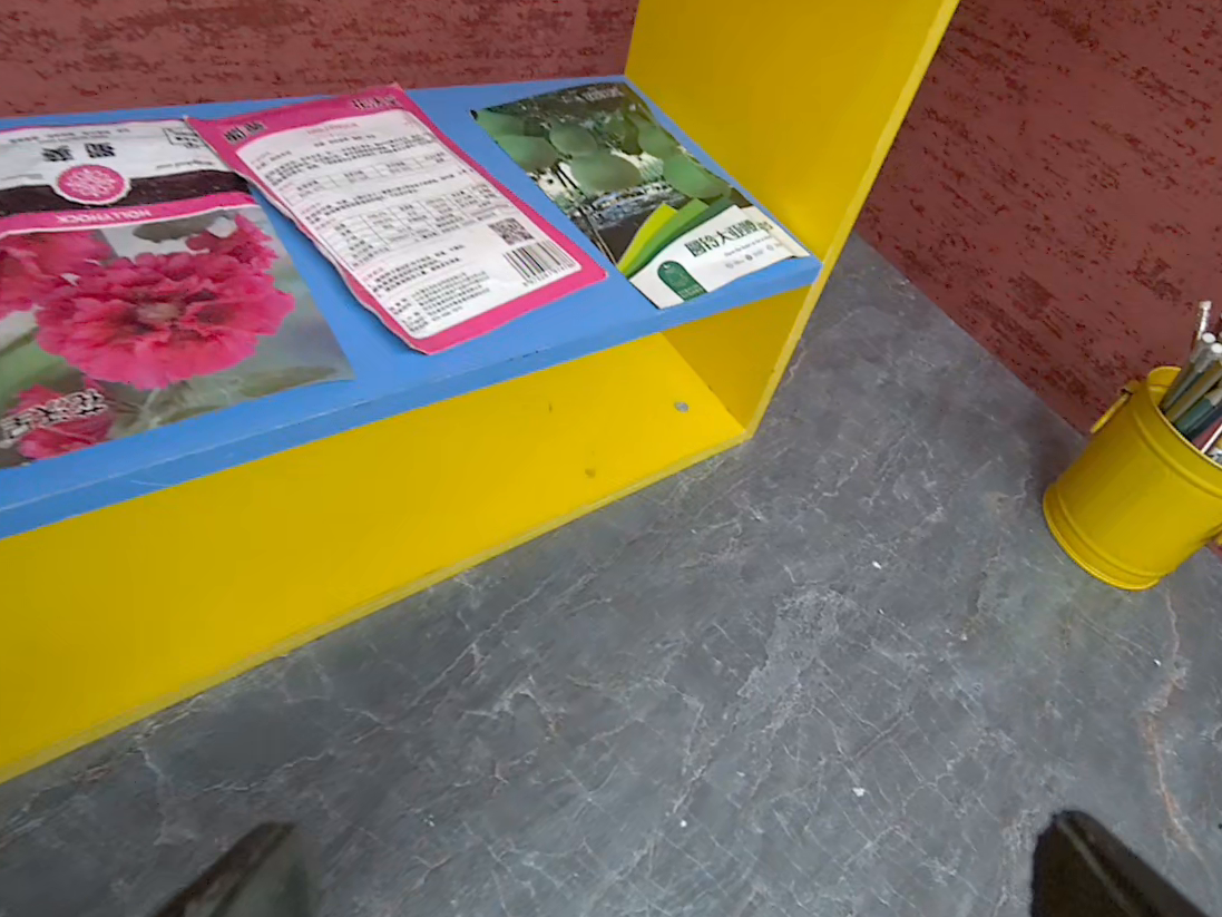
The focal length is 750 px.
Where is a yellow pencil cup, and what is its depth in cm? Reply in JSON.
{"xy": [1142, 500], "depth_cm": 48.3}
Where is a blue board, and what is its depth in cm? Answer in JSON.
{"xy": [13, 500], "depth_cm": 21.6}
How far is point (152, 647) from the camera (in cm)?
33.1
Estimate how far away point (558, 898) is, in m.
0.317
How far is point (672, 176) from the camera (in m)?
0.425
